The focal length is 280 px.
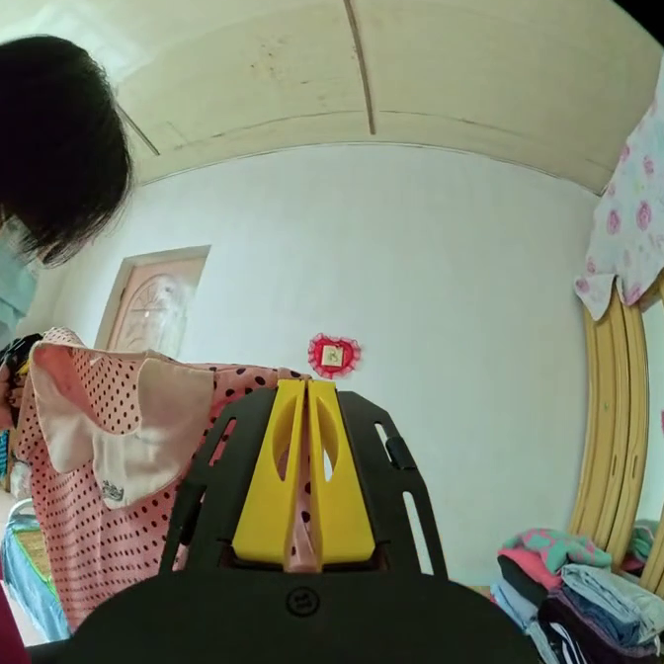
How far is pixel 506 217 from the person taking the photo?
6.666ft

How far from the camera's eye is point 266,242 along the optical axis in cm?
250.2

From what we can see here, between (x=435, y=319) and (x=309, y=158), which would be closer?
(x=435, y=319)

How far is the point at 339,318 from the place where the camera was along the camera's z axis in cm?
213.0

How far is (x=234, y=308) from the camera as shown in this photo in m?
2.349

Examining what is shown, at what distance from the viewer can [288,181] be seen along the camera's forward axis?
107.13 inches

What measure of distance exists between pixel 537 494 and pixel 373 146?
335.1 centimetres

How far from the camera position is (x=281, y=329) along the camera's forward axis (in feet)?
7.238

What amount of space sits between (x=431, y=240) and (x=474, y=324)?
753 millimetres

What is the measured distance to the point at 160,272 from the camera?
277.1cm

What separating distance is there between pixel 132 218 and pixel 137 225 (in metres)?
0.287

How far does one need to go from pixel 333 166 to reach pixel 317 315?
166.2 cm

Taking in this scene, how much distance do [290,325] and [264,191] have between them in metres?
1.603

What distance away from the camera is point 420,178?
2359 mm

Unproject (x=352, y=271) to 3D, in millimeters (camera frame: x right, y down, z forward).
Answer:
(165, -489, 2220)

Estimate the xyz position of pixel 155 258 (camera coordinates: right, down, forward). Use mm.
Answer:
(-2047, -963, 2855)

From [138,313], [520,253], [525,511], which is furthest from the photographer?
[138,313]

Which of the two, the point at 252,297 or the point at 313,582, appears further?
the point at 252,297

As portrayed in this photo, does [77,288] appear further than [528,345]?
Yes

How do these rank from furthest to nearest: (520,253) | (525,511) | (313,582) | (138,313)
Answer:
(138,313)
(520,253)
(525,511)
(313,582)

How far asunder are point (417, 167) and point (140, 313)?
3.229 metres

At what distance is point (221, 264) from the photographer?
2.535 metres

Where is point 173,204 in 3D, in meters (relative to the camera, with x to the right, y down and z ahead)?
(-1.969, -1.749, 3.074)
